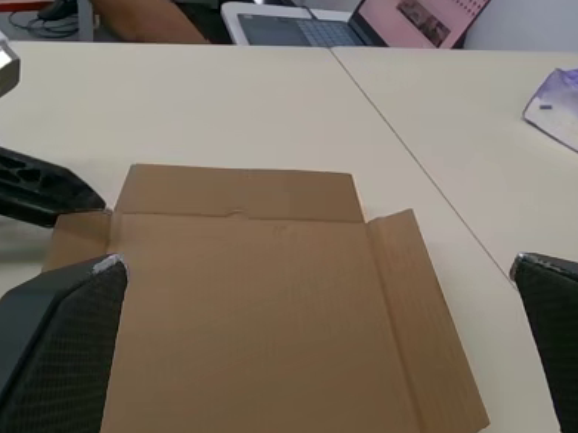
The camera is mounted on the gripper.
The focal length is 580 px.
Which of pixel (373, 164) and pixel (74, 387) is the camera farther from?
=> Pixel (373, 164).
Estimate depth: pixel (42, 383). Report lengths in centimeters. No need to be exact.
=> 7 cm.
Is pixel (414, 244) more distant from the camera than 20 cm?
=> Yes.
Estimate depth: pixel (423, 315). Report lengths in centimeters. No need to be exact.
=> 35 cm.
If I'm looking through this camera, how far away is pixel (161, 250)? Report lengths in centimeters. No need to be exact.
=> 39 cm.
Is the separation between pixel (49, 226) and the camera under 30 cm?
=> No.
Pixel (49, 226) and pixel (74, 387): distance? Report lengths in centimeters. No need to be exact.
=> 32 cm.
